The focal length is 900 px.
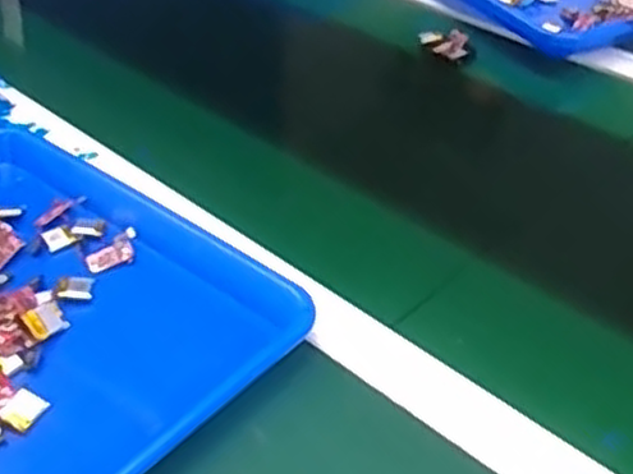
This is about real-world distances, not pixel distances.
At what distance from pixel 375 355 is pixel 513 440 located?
9.2 cm

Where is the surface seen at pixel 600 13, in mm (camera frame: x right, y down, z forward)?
(266, -210, 831)

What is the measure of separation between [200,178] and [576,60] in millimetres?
374

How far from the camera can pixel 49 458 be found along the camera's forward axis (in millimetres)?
477

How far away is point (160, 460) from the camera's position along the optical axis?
0.454m

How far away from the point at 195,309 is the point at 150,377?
53mm

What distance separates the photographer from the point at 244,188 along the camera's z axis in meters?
0.635

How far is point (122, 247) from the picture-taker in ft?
1.961

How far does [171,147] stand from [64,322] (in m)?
0.189

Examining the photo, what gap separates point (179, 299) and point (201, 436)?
0.370ft

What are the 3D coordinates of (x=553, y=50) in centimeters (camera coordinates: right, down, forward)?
(21.7, -17.2, 81.7)

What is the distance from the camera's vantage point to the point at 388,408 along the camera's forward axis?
51.1 cm

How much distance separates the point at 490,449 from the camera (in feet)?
1.602

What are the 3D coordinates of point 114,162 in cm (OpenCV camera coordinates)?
(-15.7, -5.8, 69.8)

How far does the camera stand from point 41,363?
527mm

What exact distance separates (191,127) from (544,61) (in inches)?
13.84

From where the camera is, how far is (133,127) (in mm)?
728

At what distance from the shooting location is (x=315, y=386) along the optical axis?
51.1 cm
